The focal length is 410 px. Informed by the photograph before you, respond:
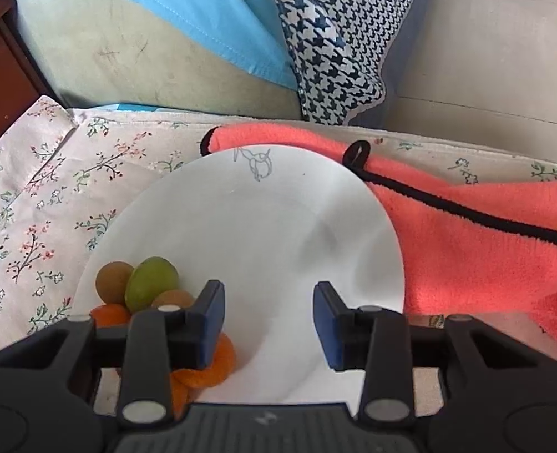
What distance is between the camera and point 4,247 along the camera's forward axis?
32.5 cm

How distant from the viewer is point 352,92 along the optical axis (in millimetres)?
471

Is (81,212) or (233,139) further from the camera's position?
(81,212)

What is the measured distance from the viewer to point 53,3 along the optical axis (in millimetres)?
328

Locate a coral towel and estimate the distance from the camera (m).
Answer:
(521,242), 0.164 m

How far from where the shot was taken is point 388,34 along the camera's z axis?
61.9 cm

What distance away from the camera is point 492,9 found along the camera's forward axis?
95.2 centimetres

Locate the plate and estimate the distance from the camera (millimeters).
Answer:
[271, 220], 250 millimeters

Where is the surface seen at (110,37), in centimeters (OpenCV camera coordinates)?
(-16.2, -18.0, 34.4)

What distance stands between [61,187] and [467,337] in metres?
0.380

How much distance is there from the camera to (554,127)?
66.1cm

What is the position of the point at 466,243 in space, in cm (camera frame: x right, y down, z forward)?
(8.9, 0.9, 18.1)

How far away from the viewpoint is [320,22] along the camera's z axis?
36.7 cm

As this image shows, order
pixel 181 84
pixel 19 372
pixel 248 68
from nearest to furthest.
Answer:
pixel 19 372 → pixel 248 68 → pixel 181 84

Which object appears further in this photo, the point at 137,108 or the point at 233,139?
the point at 137,108

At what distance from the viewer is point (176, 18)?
290 mm

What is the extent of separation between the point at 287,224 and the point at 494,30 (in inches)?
39.21

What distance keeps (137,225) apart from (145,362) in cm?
22.0

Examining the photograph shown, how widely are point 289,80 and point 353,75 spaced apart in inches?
4.53
